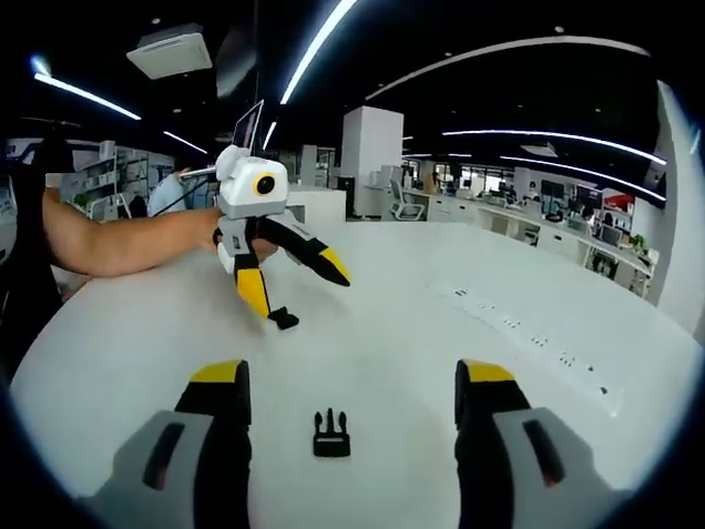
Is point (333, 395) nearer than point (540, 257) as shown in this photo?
Yes

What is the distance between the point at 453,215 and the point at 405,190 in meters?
1.063

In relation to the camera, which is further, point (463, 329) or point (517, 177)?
point (517, 177)

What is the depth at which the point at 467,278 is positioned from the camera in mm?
366

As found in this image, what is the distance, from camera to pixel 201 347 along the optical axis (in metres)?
0.173

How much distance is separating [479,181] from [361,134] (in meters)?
2.829

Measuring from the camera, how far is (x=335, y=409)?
0.139 m

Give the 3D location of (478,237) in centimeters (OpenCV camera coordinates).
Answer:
(41.1, -8.7, 68.7)

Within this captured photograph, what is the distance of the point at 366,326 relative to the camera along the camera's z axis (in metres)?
0.243

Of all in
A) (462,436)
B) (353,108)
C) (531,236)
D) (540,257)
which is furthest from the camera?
(353,108)

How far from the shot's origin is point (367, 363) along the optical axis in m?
0.188

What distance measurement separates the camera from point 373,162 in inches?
169.99

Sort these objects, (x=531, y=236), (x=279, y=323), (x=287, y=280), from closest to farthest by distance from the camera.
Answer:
(x=279, y=323) → (x=287, y=280) → (x=531, y=236)

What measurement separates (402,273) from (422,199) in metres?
3.038

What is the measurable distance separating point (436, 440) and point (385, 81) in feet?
14.100

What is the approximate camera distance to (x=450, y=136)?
15.364ft

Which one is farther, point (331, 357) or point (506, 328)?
point (506, 328)

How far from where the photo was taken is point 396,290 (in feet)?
1.086

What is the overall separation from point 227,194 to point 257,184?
3.9cm

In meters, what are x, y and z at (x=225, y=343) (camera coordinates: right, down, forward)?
(-0.118, 0.073, 0.187)

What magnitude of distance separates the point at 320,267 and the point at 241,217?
11.0 centimetres

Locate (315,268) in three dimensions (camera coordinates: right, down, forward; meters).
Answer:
(-0.042, 0.005, 0.266)

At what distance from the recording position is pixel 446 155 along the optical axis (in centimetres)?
492.1
